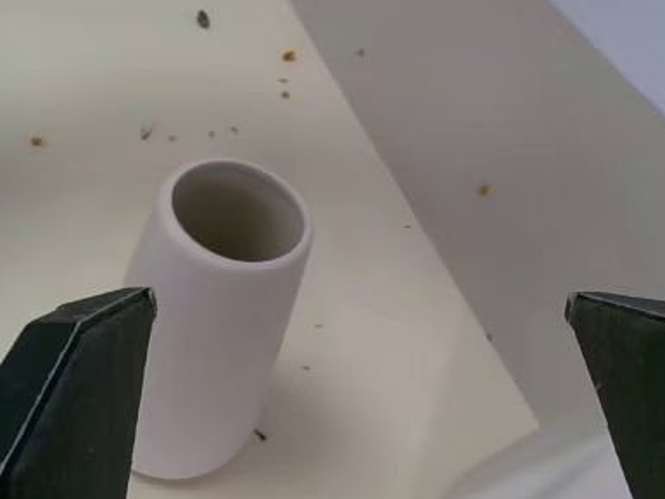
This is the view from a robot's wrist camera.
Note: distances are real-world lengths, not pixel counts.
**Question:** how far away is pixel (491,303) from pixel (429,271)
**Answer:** Just about 47 mm.

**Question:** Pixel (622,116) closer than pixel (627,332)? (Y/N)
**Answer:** N

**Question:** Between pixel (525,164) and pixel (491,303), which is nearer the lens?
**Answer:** Pixel (491,303).

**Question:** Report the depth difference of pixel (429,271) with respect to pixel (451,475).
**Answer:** Roughly 96 mm.

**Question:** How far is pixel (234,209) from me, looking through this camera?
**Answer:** Its depth is about 257 mm.

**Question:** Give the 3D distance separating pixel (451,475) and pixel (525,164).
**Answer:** Close to 318 mm.

